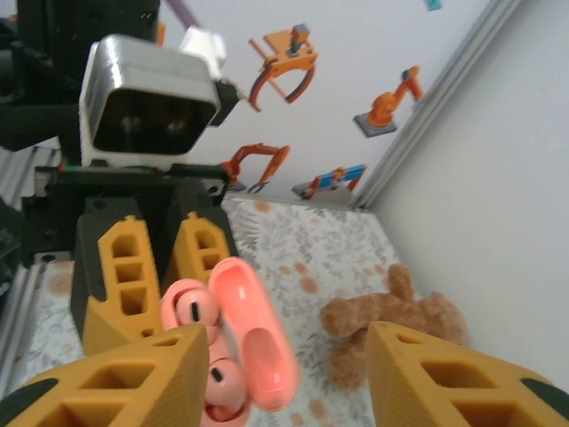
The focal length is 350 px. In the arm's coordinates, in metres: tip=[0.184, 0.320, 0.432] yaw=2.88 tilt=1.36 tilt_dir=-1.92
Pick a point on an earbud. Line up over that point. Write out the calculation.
Earbud: at (226, 390)
Spot straight below the gripper: (235, 407)
Gap right in the picture ≈ -0.005 m
Gap up in the picture ≈ 0.004 m
Picture right, in the arm's axes = (cos(yaw), sin(yaw)) = (cos(2.88), sin(2.88)) = (-0.966, 0.259)
Picture up, in the arm's axes = (-sin(yaw), cos(yaw)) = (-0.259, -0.966)
Move = gap right × picture right + gap up × picture up = -0.005 × (-0.966, 0.259) + 0.004 × (-0.259, -0.966) = (0.004, -0.005) m
New position = tip + move = (0.184, 0.320) + (0.004, -0.005) = (0.188, 0.315) m
Distance to move = √(0.004² + (-0.005)²) = 0.006 m
Lined up before the move (within 0.02 m)? 0.006 < 0.02, so yes
